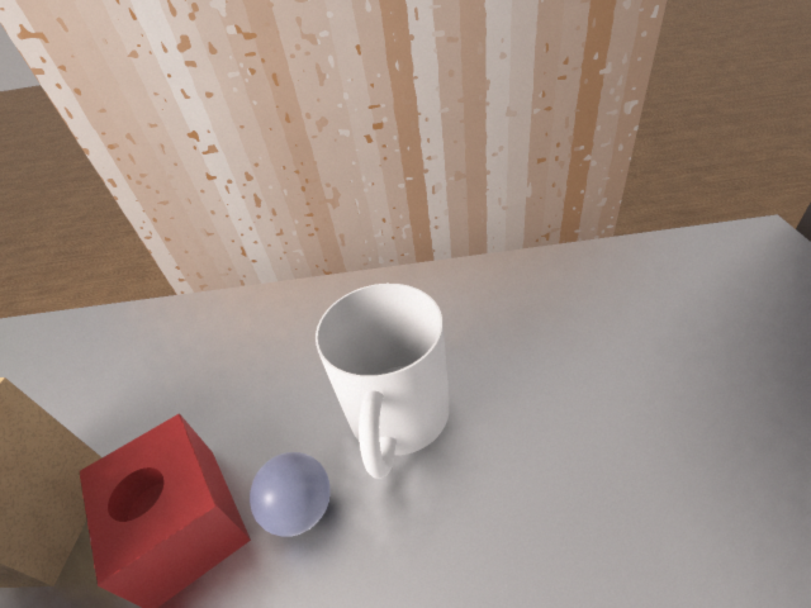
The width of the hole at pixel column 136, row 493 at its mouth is 2.8 centimetres.
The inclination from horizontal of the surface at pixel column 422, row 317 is 90°.
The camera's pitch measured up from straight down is 47°.
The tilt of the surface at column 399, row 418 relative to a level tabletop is 89°.
